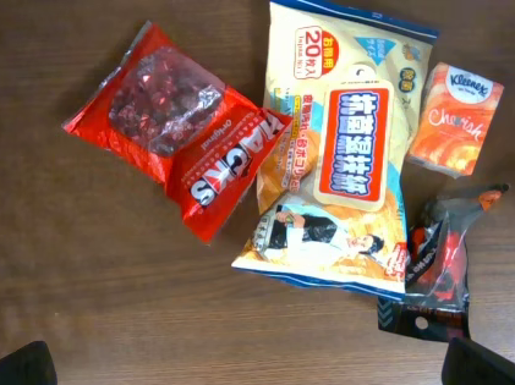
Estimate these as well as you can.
Can u tell how long the orange tissue pack seen at <456, 113> is
Report lengths in millimetres. A rough figure will do. Just the number.

78

camera to the orange tissue pack seen at <456, 113> distance pls
Report lengths in millimetres. A rough figure will do. Just the number.

299

Looking at the orange tissue pack seen at <456, 113>, how wide is it in millimetres? A rough figure will do. Just the number.

51

Calculate the distance from the yellow-and-blue snack pack seen at <341, 159> to the dark packet seen at <434, 264>. Report lengths in millimetres. A rough figure will do. Just the number.

105

What's the straight distance from the orange tissue pack seen at <456, 113> over to the red candy bag seen at <180, 128> in millimetres? A rough figure will do. Just the number.

210

